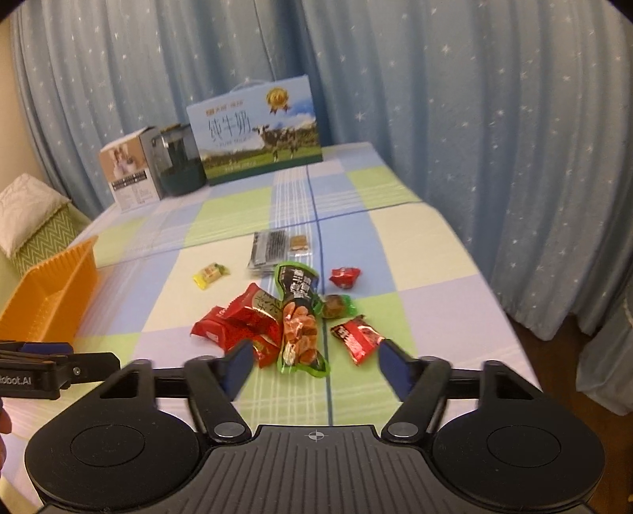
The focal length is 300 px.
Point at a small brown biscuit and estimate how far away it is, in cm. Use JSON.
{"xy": [300, 243], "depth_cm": 37.6}
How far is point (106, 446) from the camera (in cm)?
4.2
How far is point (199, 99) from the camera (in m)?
0.785
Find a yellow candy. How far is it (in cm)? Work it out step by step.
Pixel: (211, 274)
Opposite edges: (195, 284), (223, 265)
Size in pixels = sqrt((223 - 195)**2 + (284 - 265)**2) = 34 px
True size ~ 4.3 cm
Depth = focal length * true size / size in pixels = 300 * 4.3 / 34 = 37.9 cm
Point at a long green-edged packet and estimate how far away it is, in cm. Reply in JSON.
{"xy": [299, 320], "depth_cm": 24.6}
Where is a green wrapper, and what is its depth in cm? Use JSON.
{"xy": [336, 305], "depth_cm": 27.4}
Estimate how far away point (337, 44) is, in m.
0.598
